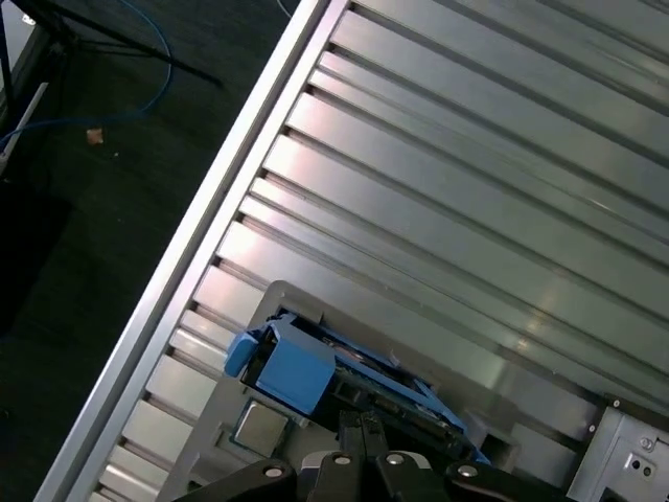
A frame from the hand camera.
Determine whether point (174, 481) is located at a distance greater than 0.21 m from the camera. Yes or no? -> yes
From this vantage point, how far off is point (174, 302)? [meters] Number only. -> 0.326
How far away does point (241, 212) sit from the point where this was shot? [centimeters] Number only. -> 33.3
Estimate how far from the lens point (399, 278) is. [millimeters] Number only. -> 328
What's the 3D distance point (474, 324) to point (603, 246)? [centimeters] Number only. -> 12.3
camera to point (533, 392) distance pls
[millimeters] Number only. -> 323
